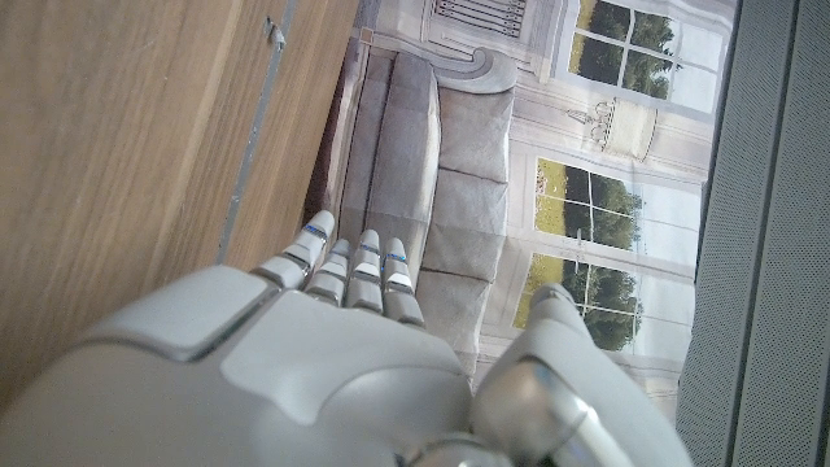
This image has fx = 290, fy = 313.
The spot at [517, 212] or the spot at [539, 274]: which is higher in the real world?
spot at [539, 274]
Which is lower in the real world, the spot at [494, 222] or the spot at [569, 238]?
spot at [494, 222]
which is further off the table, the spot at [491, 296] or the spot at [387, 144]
spot at [491, 296]
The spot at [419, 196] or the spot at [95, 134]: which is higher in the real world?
spot at [419, 196]
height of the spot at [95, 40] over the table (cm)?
0.0
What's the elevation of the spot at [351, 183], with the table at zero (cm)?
7.5
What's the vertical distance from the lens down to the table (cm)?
14.0
